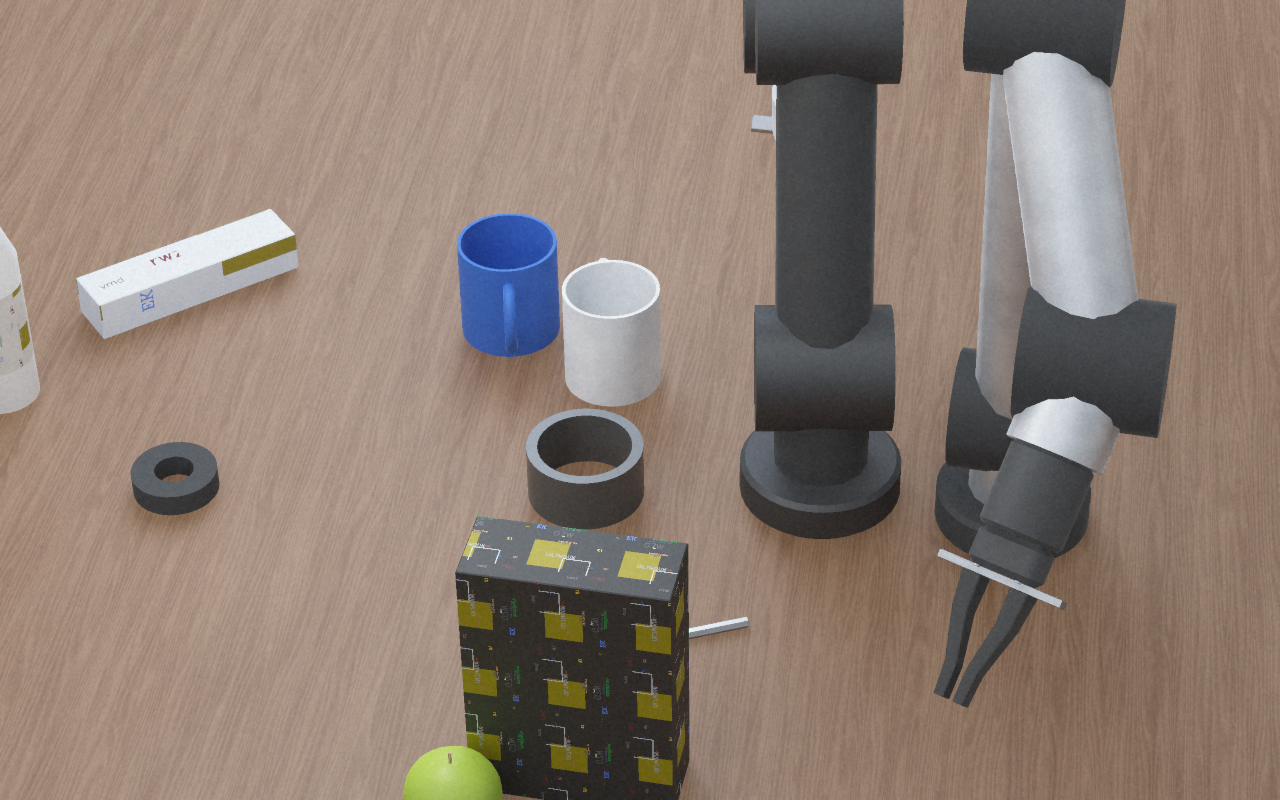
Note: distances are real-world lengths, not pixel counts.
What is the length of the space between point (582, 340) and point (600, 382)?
0.042 meters

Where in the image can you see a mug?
(509, 284)

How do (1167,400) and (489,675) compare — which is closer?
(489,675)

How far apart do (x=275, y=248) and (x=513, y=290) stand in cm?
25.6

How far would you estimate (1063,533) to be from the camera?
209.8cm

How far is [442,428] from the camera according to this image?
2.547 metres

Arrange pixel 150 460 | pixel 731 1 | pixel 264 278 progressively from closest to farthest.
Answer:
1. pixel 150 460
2. pixel 264 278
3. pixel 731 1

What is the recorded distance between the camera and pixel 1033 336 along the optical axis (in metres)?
2.080

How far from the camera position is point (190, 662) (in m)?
2.332

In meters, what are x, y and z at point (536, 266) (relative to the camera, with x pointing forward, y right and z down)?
(2.572, -0.087, -0.112)

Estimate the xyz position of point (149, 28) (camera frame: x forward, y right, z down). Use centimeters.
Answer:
(304.2, -48.5, -36.7)

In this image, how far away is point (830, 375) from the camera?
7.720 feet

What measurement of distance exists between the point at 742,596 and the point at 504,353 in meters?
0.362

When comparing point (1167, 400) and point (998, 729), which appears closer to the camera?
point (998, 729)

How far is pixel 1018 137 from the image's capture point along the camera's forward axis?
6.889 ft

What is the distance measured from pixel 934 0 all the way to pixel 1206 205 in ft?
1.379

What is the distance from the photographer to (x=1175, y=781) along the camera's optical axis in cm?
222.0

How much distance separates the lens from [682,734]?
2193 millimetres
